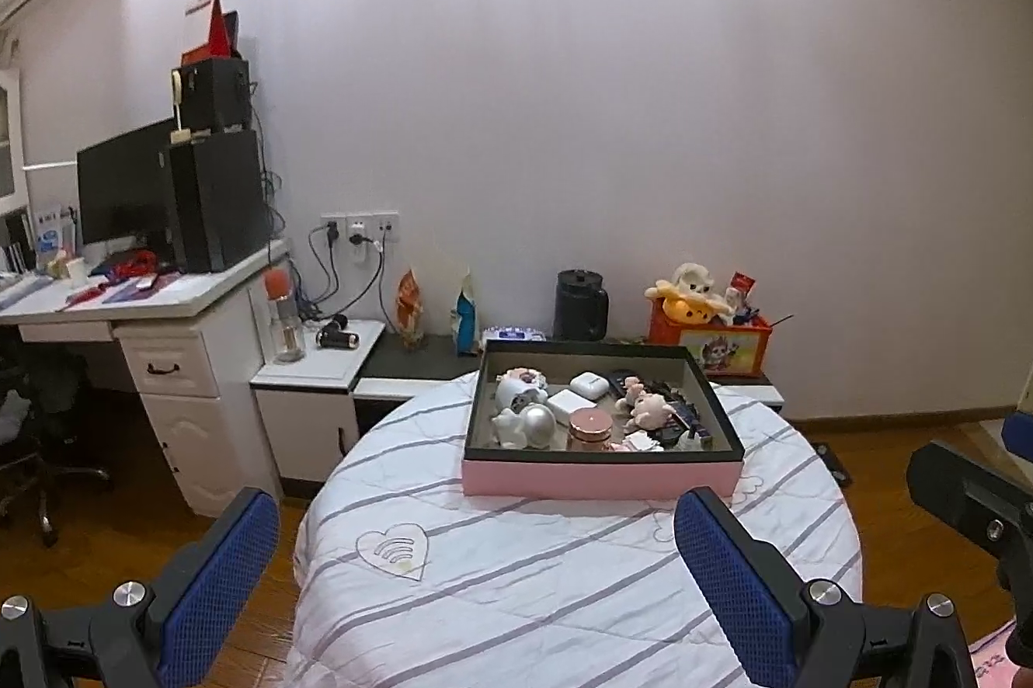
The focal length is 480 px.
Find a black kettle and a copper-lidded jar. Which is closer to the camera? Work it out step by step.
Black kettle: at (582, 305), depth ≈ 128.9 cm
Copper-lidded jar: at (589, 427), depth ≈ 46.5 cm
Depths: 46.5 < 128.9
Closer to the camera: copper-lidded jar
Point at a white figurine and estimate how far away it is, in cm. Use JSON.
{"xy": [509, 427], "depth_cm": 49.1}
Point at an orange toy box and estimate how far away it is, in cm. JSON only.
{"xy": [710, 340], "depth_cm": 120.1}
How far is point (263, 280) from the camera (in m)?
1.254
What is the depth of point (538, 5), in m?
1.068
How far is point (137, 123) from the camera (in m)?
1.282
